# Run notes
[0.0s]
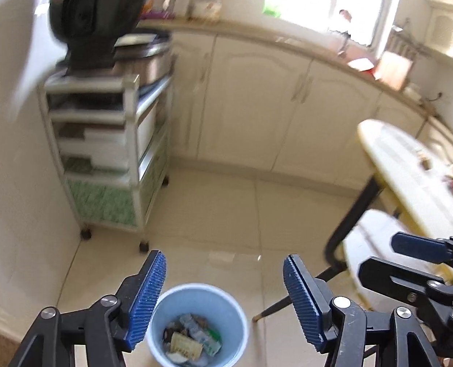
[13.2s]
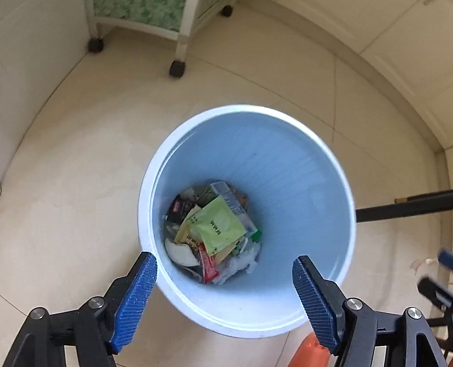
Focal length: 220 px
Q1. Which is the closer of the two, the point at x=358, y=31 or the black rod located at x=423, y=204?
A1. the black rod located at x=423, y=204

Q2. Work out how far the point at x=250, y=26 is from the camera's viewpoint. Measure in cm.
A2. roughly 69 cm

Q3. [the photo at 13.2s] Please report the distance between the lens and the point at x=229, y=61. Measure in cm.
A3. roughly 62 cm

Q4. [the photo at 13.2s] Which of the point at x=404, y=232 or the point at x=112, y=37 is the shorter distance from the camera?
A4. the point at x=112, y=37

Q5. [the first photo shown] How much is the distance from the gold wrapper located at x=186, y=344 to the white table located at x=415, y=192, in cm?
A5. roughly 66 cm

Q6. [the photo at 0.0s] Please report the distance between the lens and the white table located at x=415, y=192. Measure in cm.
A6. roughly 28 cm

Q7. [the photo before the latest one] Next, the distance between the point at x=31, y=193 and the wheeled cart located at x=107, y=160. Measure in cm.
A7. roughly 27 cm

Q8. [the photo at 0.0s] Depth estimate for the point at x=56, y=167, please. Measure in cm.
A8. roughly 60 cm

